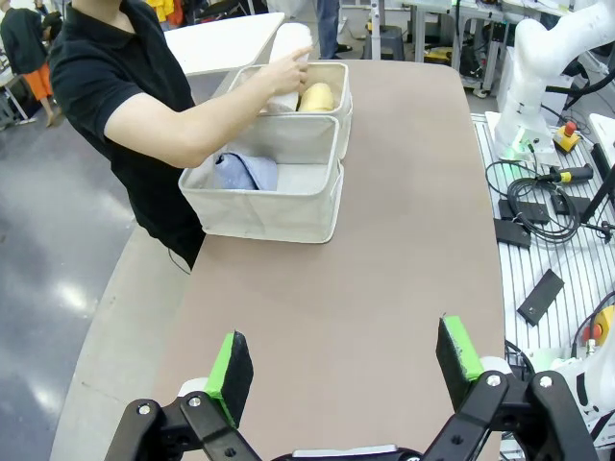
So how far away from us is the point at 363,118 in this picture?
It's about 0.429 m away.
Quick one: depth of the point at 406,275?
Approximately 0.304 m.
Need depth of the point at 62,80 from the camera.
Somewhere near 0.228 m.
Quick check: how far is the point at 274,305 from the point at 356,351?
Estimated: 0.084 m.
which is deeper the point at 485,321 or the point at 360,241
I'd go with the point at 360,241.
Depth reading at the point at 356,351?
Depth: 0.273 m.
How far is the point at 274,305 from where the picture was taken?
It's 0.307 m away.
